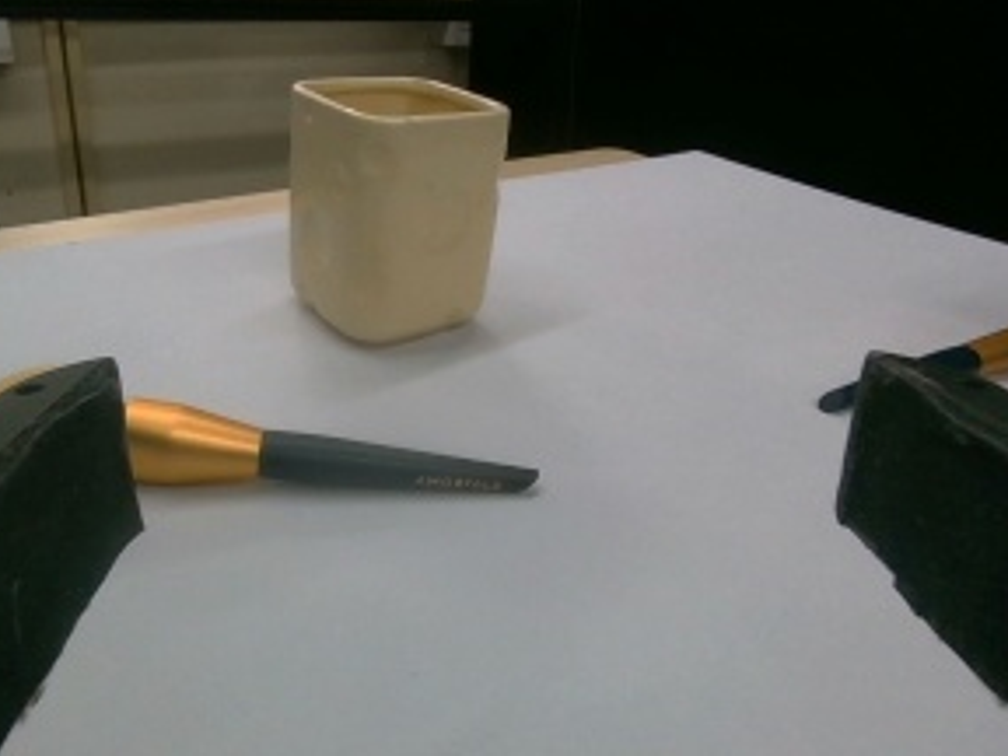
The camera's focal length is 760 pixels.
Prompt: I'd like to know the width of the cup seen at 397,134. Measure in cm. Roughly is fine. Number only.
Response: 10

